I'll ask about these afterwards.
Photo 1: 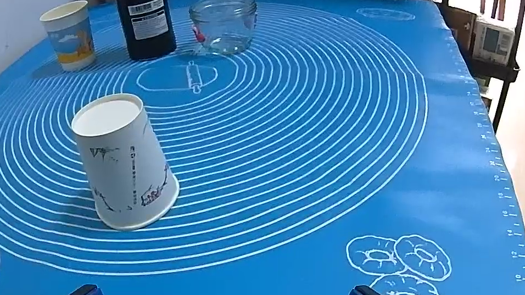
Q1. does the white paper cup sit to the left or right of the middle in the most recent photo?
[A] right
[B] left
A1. [B]

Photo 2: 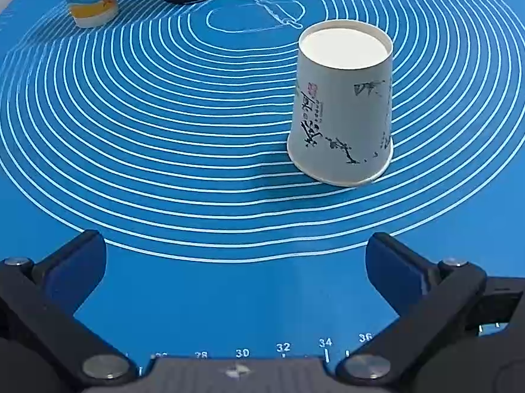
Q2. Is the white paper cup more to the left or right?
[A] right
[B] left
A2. [A]

